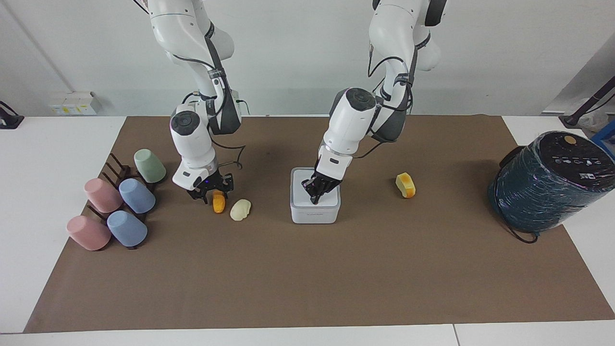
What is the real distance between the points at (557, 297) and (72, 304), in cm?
135.2
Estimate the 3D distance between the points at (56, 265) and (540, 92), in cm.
272.2
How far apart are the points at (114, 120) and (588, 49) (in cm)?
259.0
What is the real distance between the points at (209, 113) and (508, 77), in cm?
196.9
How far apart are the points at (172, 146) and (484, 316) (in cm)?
116.2
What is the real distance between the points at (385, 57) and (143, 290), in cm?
91.5
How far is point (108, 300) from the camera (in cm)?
80.7
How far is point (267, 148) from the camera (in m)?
1.138
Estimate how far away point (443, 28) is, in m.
1.620
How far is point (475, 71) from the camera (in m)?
1.854
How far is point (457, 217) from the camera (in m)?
0.975
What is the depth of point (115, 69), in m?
1.731
